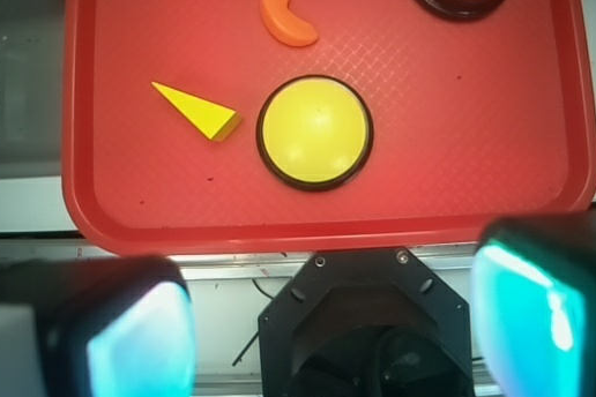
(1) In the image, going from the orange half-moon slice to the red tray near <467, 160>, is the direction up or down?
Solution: Down
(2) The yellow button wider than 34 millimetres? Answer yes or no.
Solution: Yes
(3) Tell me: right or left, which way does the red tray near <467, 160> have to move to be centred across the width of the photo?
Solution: Left
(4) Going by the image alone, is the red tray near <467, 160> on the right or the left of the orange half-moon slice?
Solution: Right
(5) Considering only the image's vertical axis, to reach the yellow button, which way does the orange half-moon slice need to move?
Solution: Down
